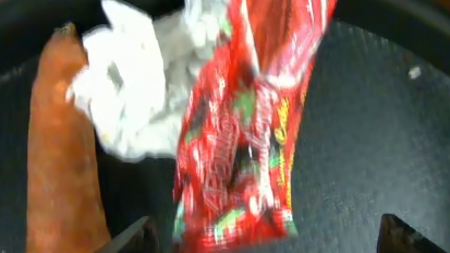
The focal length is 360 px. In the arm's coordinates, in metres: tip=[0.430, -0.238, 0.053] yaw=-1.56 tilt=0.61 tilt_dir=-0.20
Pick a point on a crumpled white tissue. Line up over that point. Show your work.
Crumpled white tissue: at (140, 76)
Spot straight below the gripper: (254, 214)
Gap right in the picture ≈ -0.043 m
Gap up in the picture ≈ 0.050 m
Picture right, in the arm's axes = (cos(yaw), sin(yaw)) = (cos(-1.56), sin(-1.56)) = (0.011, -1.000)
Picture up, in the arm's axes = (-sin(yaw), cos(yaw)) = (1.000, 0.011)
Move = gap right * picture right + gap up * picture up = -0.043 * (0.011, -1.000) + 0.050 * (1.000, 0.011) = (0.050, 0.044) m
New position = tip + move = (0.430, -0.238) + (0.050, 0.044) = (0.480, -0.194) m
Length of the move = sqrt(0.050^2 + 0.044^2) = 0.067 m
Lined up already (within 0.02 m)? 0.067 >= 0.02, so no
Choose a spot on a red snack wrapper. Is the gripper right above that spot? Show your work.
Red snack wrapper: at (260, 99)
Spot straight below the gripper: (254, 214)
Gap right in the picture ≈ 0.001 m
Gap up in the picture ≈ 0.041 m
Picture right, in the arm's axes = (cos(yaw), sin(yaw)) = (cos(-1.56), sin(-1.56)) = (0.011, -1.000)
Picture up, in the arm's axes = (-sin(yaw), cos(yaw)) = (1.000, 0.011)
Move = gap right * picture right + gap up * picture up = 0.001 * (0.011, -1.000) + 0.041 * (1.000, 0.011) = (0.041, -0.001) m
New position = tip + move = (0.430, -0.238) + (0.041, -0.001) = (0.471, -0.239) m
Length of the move = sqrt(0.041^2 + (-0.001)^2) = 0.041 m
Lined up (within 0.02 m)? 0.041 >= 0.02, so no
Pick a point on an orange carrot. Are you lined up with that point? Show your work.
Orange carrot: at (64, 184)
Spot straight below the gripper: (254, 214)
Gap right in the picture ≈ -0.067 m
Gap up in the picture ≈ 0.011 m
Picture right, in the arm's axes = (cos(yaw), sin(yaw)) = (cos(-1.56), sin(-1.56)) = (0.011, -1.000)
Picture up, in the arm's axes = (-sin(yaw), cos(yaw)) = (1.000, 0.011)
Move = gap right * picture right + gap up * picture up = -0.067 * (0.011, -1.000) + 0.011 * (1.000, 0.011) = (0.010, 0.067) m
New position = tip + move = (0.430, -0.238) + (0.010, 0.067) = (0.440, -0.171) m
Length of the move = sqrt(0.010^2 + 0.067^2) = 0.068 m
Lined up (within 0.02 m)? 0.068 >= 0.02, so no
